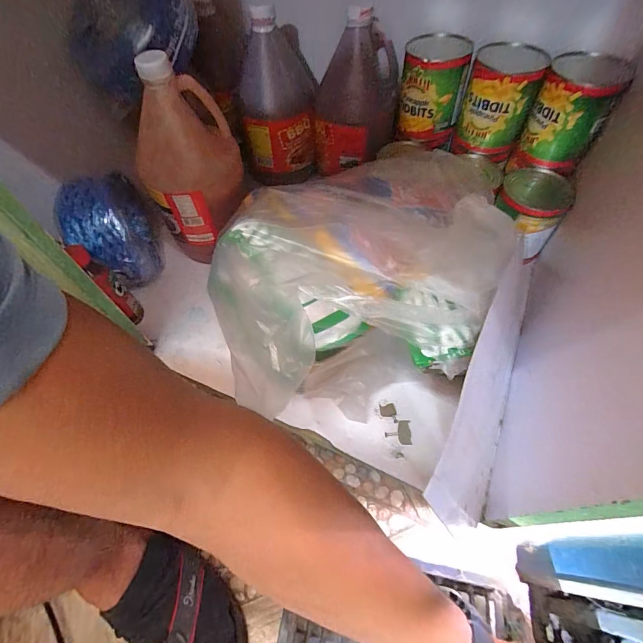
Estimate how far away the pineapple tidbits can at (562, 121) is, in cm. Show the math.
Edge pixels: (506, 170), (634, 66)
Actual size ≈ 24.2 cm
Size in the image = √((634 - 506)² + (170 - 66)²) = 165 px
Focal length ≈ 350 px
Depth = focal length × actual size / size in the image = 350 × 24.2 / 165 = 51.3 cm
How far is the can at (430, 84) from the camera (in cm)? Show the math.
Edge pixels: (448, 33), (424, 146)
Actual size ≈ 18.6 cm
Size in the image = √((448 - 424)² + (146 - 33)²) = 116 px
Depth = focal length × actual size / size in the image = 350 × 18.6 / 116 = 56.1 cm
